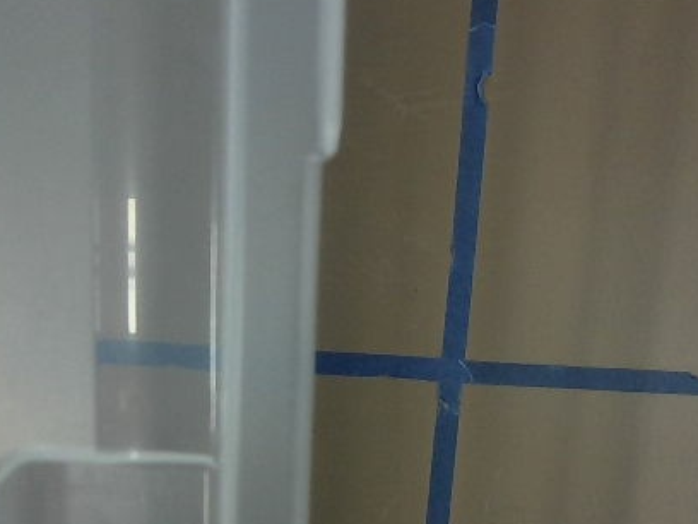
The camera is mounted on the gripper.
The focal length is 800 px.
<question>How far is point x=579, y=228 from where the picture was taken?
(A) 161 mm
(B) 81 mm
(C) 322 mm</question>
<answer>C</answer>
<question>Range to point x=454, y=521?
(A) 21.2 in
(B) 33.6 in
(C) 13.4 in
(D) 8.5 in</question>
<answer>C</answer>
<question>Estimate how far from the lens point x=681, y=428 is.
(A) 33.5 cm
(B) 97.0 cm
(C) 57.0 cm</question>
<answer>A</answer>
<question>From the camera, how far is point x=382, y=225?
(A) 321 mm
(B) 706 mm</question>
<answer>A</answer>
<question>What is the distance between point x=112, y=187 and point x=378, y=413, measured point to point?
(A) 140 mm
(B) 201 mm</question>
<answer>A</answer>
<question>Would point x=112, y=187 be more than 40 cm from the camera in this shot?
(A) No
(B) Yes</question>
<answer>A</answer>
